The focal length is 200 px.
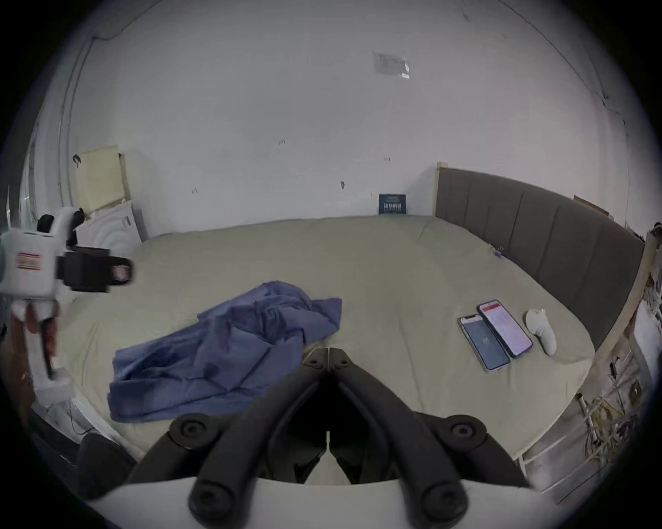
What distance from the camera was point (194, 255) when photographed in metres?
0.736

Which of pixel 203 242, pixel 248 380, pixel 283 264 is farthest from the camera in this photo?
pixel 203 242

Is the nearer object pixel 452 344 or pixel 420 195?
pixel 452 344

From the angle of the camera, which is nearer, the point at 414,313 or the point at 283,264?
the point at 414,313

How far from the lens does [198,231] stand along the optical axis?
1085mm

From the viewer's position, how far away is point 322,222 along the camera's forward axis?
1.031 metres

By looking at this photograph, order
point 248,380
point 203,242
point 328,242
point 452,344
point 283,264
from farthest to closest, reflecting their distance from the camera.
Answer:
point 203,242, point 328,242, point 283,264, point 452,344, point 248,380

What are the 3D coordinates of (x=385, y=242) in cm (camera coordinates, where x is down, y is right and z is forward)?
(-8.7, 21.0, 73.8)

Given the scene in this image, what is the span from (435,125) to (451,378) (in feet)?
4.376

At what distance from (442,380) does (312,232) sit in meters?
0.763

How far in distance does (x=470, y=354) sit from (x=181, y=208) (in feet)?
5.432

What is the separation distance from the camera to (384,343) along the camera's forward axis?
1.133 ft

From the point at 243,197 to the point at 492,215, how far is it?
1309 mm

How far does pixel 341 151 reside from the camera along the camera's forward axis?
1.007 m

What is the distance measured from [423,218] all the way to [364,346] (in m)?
0.912

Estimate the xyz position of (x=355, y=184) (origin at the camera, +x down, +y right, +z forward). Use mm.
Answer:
(-484, 148, 1102)

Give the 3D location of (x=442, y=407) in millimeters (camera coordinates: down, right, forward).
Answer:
(222, 172, 218)

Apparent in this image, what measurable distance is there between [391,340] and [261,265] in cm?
47.2

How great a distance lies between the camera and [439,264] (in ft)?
1.846

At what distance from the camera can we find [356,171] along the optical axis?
1066mm

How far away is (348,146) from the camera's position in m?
0.993

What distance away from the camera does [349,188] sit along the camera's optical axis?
1114 millimetres

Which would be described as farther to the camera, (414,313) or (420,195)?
(420,195)
